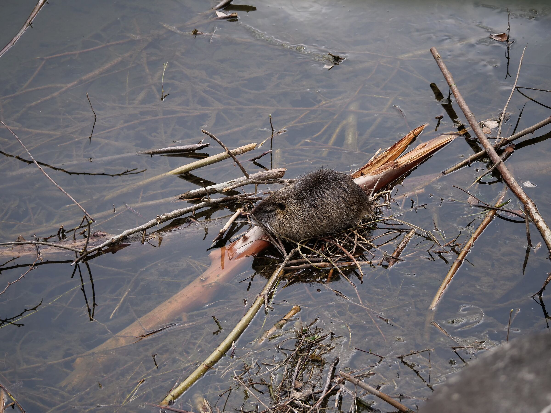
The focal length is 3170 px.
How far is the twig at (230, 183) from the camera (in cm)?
1062.3
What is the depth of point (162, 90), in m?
11.238
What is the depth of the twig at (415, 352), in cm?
981.2
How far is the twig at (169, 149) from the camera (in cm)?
1089.9
